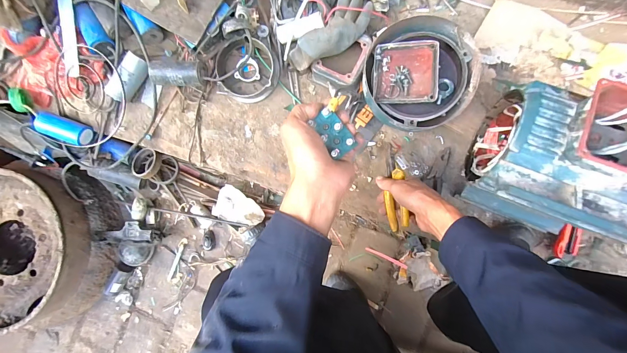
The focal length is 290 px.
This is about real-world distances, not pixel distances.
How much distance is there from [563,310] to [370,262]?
51.7 centimetres

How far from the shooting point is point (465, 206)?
0.569 meters

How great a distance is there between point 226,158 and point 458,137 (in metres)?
0.491

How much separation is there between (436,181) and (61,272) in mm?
886

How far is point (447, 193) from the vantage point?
22.60 inches

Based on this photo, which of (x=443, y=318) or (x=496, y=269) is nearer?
(x=496, y=269)

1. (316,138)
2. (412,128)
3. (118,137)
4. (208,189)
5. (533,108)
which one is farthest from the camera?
(208,189)

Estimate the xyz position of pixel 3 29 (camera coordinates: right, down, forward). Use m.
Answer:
(-0.650, -0.308, 0.598)

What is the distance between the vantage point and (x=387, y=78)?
0.533 metres

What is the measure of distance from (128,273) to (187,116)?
19.67 inches

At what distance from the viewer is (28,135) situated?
689 millimetres

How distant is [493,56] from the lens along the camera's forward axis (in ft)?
1.864

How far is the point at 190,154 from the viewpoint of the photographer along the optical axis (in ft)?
2.176

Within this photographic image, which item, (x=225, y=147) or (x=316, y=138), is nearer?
(x=316, y=138)

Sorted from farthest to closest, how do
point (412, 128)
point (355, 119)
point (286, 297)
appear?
point (355, 119)
point (412, 128)
point (286, 297)

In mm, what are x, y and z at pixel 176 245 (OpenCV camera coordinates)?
(-386, 194, 804)

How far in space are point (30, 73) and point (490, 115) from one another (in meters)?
1.018

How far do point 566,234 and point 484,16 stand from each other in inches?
17.85

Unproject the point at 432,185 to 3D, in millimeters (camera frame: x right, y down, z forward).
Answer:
(239, 19, 572)

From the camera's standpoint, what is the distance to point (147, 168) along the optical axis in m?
0.757

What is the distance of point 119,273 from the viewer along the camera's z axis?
0.795 metres

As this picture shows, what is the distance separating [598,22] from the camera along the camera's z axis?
565 mm

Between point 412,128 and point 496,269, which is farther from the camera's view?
point 412,128
